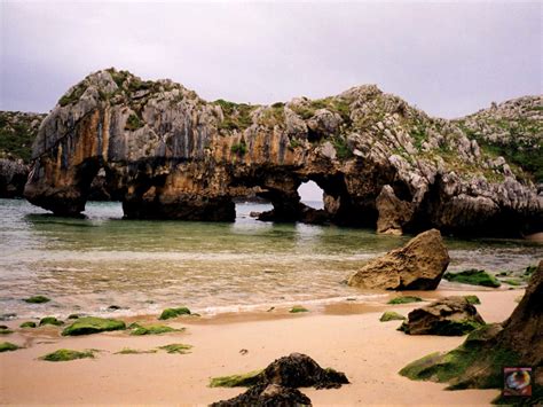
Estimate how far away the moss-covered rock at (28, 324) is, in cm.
977.3
